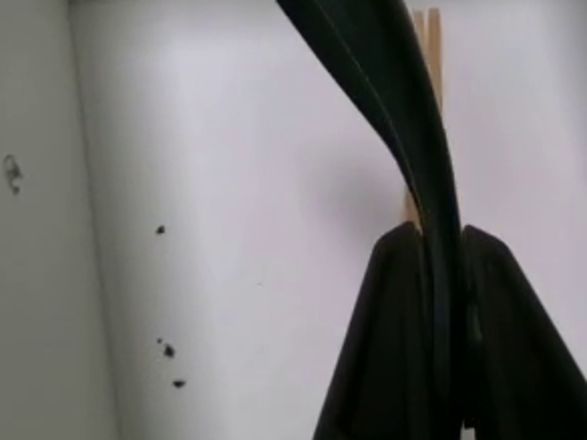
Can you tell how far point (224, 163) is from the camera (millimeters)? 231 millimeters
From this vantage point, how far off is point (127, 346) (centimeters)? 22.2 centimeters
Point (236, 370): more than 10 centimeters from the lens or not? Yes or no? Yes
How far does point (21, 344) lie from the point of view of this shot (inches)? 6.4 inches
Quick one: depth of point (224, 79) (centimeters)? 23.8 centimeters
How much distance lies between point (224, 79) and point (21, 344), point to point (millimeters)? 116 millimeters
